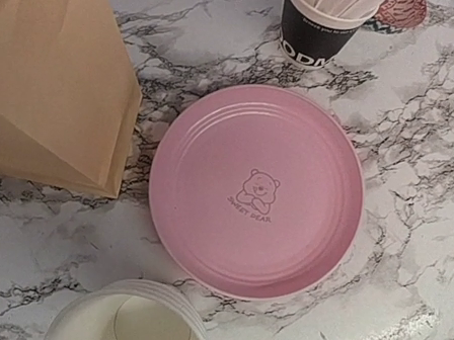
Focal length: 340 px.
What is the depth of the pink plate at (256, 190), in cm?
31.3
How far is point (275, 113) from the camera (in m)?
0.320
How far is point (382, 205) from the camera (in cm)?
31.1
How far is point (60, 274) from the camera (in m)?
0.319
